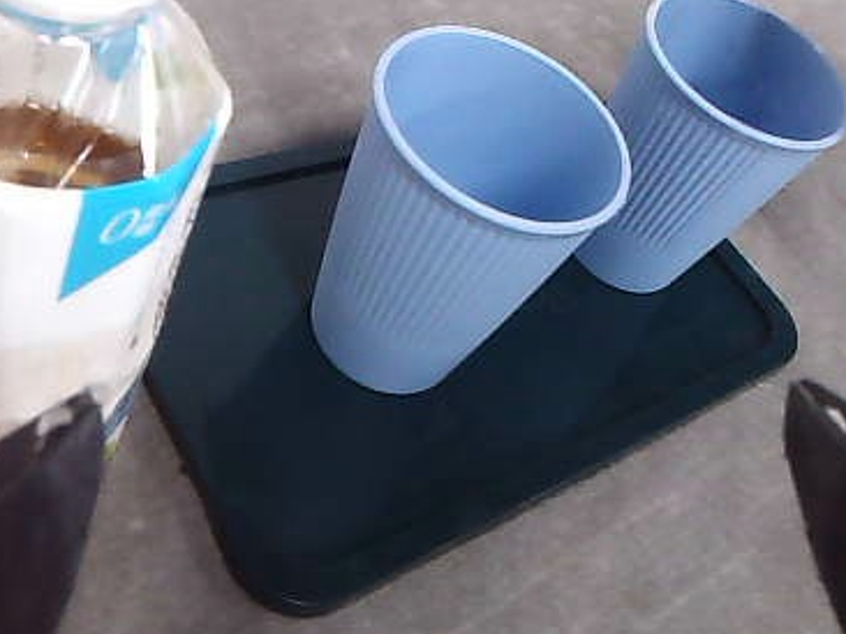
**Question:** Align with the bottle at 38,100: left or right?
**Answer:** I'm going with left.

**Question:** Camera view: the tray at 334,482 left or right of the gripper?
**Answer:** Going by the photo, left.

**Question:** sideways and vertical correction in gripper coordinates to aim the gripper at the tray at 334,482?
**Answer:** To line the gripper up with the tray at 334,482 in its own frame, it should move 37 mm to the left and 141 mm down.

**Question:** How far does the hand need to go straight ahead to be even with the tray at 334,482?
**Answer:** The tray at 334,482: 173 mm.

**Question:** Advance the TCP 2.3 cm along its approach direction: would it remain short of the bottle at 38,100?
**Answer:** yes

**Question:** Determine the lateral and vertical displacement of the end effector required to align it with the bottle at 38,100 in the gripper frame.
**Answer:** The gripper should go 64 mm to the left and 23 mm up.

